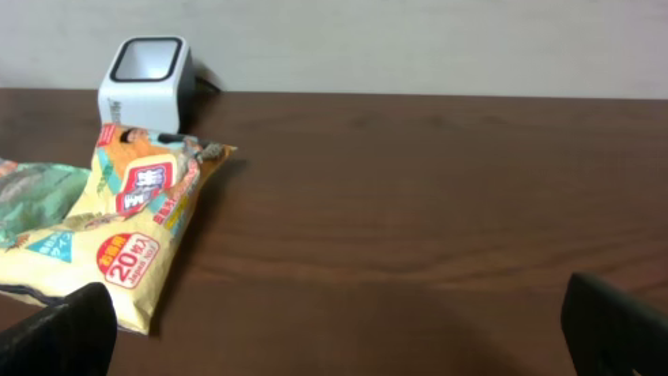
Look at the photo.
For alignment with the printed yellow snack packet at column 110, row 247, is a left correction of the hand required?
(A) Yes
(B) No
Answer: A
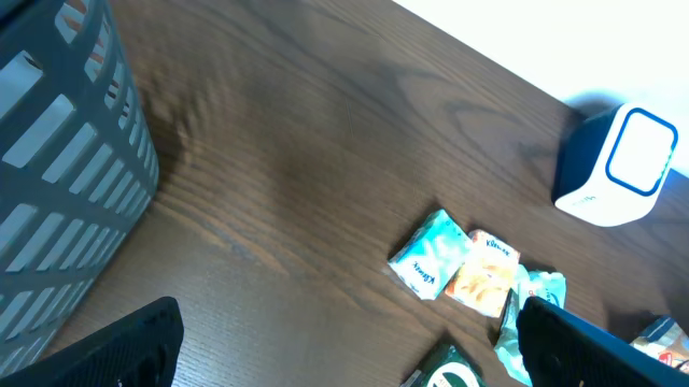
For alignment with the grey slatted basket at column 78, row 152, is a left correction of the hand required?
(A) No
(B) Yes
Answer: B
